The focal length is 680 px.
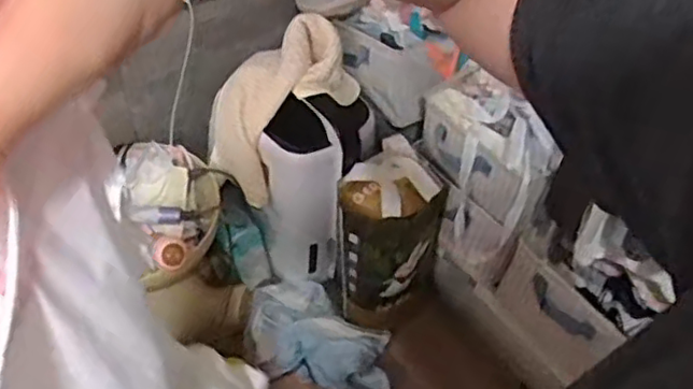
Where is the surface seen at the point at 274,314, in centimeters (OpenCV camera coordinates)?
(-16.6, 27.6, 156.9)

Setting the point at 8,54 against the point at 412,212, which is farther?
the point at 412,212

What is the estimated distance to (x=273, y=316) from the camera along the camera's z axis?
156.6 cm

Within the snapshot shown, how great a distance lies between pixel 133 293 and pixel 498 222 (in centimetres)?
110.7

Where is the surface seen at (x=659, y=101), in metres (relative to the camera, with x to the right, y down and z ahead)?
(0.118, -0.036, 0.272)

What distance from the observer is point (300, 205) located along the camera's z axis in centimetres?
142.5

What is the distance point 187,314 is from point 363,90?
62.5 centimetres

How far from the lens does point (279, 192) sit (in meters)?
1.41

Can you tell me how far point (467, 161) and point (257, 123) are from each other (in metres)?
0.41

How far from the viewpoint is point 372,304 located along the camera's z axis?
59.16 inches

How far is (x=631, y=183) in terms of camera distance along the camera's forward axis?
12.07 inches

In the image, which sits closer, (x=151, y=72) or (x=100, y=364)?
(x=100, y=364)

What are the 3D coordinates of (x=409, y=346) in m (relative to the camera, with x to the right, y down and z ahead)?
(0.134, 0.332, 1.522)

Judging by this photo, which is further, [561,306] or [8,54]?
[561,306]

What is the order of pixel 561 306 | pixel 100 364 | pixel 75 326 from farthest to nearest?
1. pixel 561 306
2. pixel 100 364
3. pixel 75 326

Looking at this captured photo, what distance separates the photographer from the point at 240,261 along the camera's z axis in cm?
160.6

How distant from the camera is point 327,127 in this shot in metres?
1.32

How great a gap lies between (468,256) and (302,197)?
0.35 meters

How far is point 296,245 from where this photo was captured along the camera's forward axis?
1.53 meters

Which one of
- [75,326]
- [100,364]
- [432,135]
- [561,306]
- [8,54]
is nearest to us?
[8,54]

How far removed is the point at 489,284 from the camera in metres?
1.43

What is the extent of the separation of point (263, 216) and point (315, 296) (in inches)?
9.83

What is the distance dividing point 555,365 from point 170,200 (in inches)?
32.14
